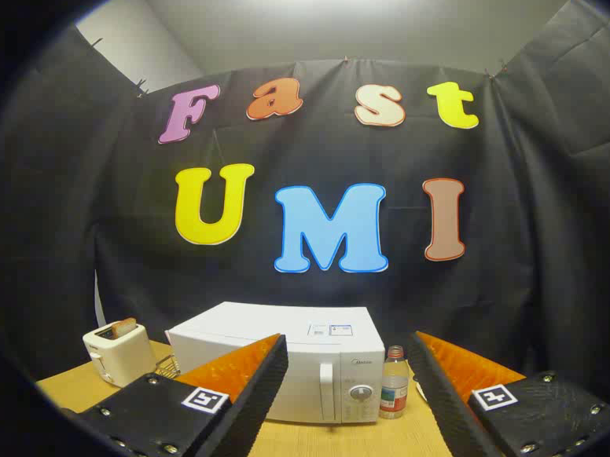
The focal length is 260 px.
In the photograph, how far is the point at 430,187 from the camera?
735 mm

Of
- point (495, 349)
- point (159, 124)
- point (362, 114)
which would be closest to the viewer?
point (495, 349)

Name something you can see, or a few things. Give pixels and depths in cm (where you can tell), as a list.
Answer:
- white toaster [118,352]
- small bottle [394,393]: 36.3 cm
- small wire rack [167,367]
- white microwave [305,371]: 35.7 cm

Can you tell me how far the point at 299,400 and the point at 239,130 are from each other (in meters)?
0.979

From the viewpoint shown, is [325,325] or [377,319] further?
[377,319]

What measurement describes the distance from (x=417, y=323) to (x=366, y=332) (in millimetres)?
362

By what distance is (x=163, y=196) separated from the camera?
2.902 ft

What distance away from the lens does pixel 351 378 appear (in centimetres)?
34.8

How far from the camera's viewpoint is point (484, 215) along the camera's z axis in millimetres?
680

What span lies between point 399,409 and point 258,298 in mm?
551

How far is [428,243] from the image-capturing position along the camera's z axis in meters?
0.714

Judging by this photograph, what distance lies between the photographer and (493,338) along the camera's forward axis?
0.588m

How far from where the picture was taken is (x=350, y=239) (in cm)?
75.2

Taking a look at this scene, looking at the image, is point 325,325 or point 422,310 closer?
point 325,325

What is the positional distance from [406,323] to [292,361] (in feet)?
1.538

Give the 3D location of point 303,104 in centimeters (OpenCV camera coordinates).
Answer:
(-2.8, -54.7, 88.7)

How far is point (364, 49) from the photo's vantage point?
1.070 metres

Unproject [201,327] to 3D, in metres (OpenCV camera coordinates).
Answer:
(-0.212, 0.216, 0.445)
